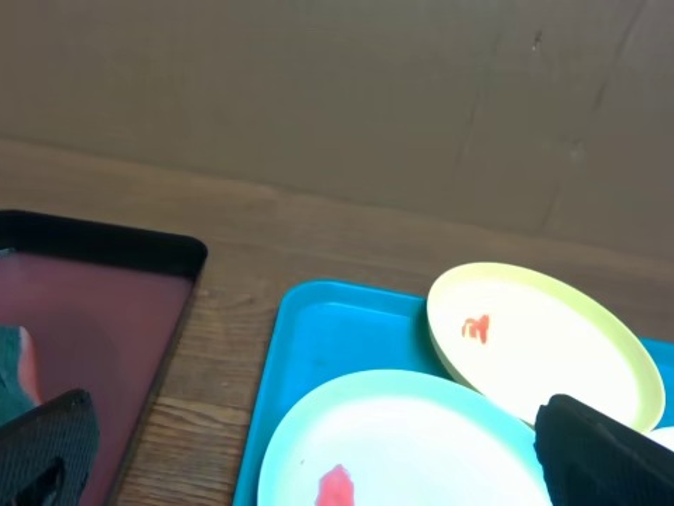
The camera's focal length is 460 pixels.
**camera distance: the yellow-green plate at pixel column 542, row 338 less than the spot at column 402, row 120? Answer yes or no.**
yes

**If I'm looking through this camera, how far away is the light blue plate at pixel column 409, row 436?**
About 29.5 cm.

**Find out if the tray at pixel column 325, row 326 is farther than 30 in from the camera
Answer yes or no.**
no

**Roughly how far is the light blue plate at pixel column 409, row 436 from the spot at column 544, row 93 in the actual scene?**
I get 45.6 cm.

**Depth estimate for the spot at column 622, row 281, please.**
Roughly 56.2 cm from the viewpoint.

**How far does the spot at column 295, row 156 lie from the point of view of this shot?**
Maybe 59.8 cm.

